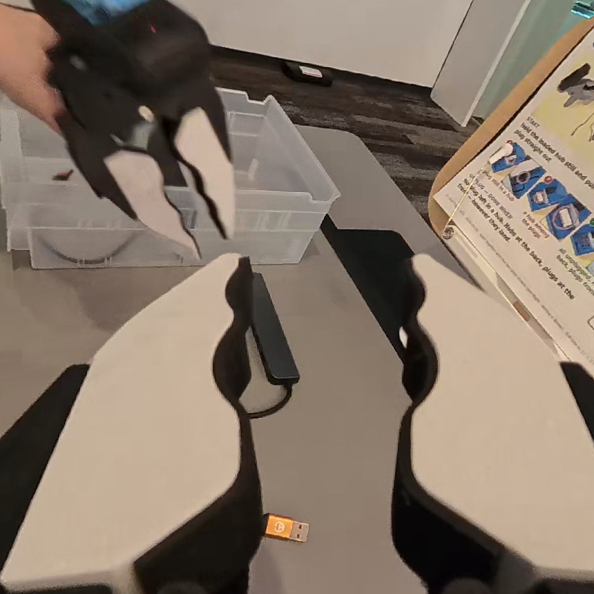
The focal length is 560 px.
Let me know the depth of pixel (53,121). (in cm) 34.5 cm
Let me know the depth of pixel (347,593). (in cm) 37.6 cm
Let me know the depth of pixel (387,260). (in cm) 68.4 cm
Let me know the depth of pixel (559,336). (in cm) 40.4 cm
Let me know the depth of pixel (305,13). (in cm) 304.1 cm
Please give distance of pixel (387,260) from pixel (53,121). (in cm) 43.3 cm
